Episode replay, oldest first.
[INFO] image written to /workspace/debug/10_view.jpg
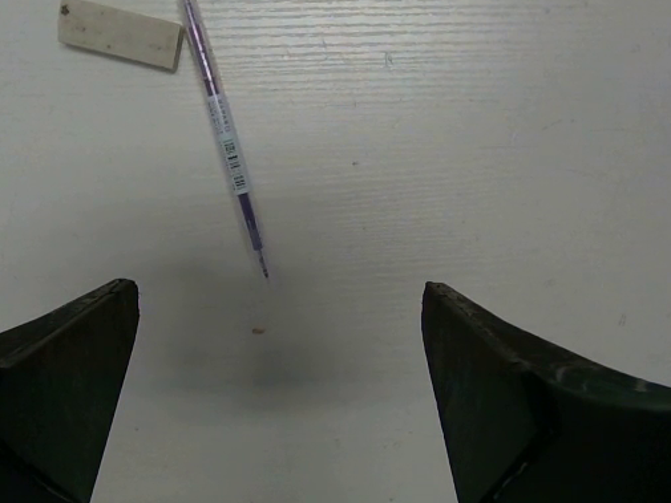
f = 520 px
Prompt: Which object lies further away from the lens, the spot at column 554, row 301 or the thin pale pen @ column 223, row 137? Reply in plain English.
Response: My answer is the spot at column 554, row 301.

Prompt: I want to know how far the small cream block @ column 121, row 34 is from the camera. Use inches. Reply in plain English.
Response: I'd say 8.8 inches.

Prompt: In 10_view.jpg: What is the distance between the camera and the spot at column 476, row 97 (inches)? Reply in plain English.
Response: 10.2 inches or so.

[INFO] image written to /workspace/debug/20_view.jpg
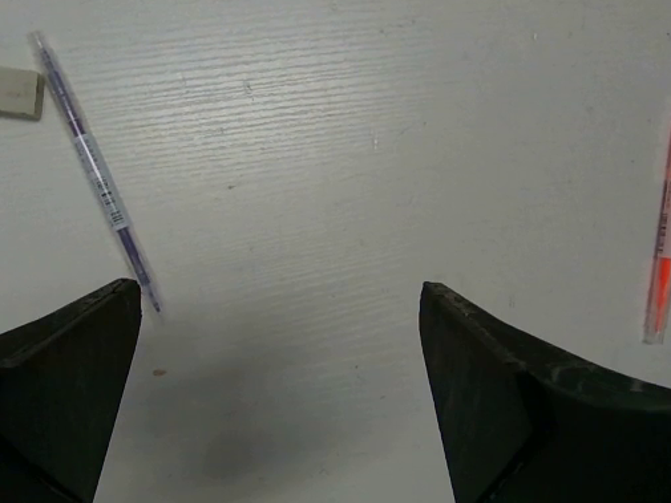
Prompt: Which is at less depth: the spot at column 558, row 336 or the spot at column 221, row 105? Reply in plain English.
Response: Pretty sure it's the spot at column 221, row 105.

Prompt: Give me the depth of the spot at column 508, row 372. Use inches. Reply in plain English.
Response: It's roughly 3.5 inches from the lens.

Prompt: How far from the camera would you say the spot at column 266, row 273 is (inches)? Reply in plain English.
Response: The spot at column 266, row 273 sits about 10.7 inches away.

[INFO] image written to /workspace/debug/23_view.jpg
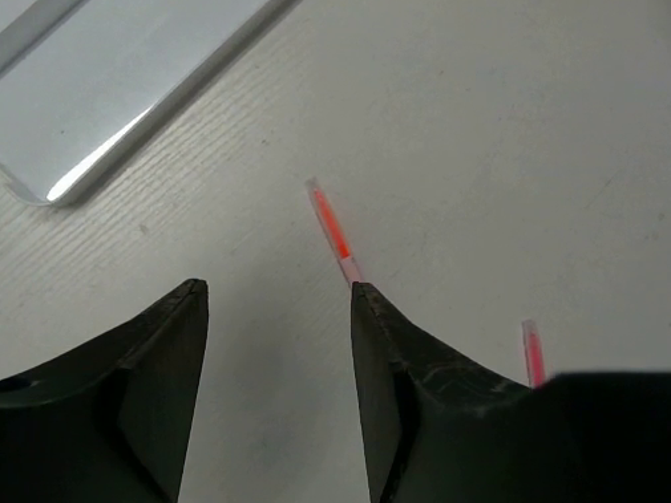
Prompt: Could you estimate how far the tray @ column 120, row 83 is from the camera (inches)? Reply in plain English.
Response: Somewhere near 11.4 inches.

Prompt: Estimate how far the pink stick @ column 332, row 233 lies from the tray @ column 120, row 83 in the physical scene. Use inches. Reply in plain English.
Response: roughly 6.1 inches

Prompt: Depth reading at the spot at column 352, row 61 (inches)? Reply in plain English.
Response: Depth: 13.1 inches.

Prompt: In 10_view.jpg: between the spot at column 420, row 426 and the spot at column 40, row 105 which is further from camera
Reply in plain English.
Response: I'd go with the spot at column 420, row 426.

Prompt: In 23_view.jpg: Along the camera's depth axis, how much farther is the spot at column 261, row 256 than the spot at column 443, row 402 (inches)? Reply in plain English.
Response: The spot at column 261, row 256 is farther by 10.1 inches.

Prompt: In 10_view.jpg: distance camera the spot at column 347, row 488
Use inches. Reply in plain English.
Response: Approximately 12.1 inches.

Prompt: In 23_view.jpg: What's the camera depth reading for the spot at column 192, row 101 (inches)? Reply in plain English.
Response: I'd estimate 12.0 inches.

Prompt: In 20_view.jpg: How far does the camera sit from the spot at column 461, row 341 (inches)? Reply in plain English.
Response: I'd estimate 4.4 inches.

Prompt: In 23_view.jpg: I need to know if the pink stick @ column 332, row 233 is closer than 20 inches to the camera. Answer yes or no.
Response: Yes

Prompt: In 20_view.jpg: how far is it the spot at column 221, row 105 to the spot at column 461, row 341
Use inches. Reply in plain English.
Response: Around 7.6 inches, point to point.

